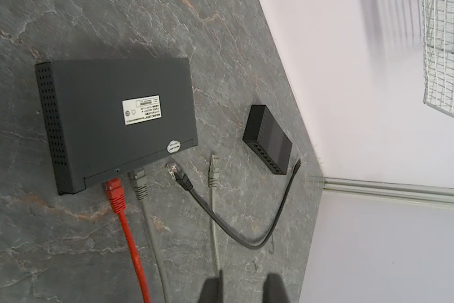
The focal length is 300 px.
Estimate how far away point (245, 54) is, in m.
0.525
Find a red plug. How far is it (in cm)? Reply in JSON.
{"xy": [116, 191], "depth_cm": 28.6}
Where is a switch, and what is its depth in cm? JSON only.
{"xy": [121, 118], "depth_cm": 28.2}
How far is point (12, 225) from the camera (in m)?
0.229
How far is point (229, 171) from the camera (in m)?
0.477
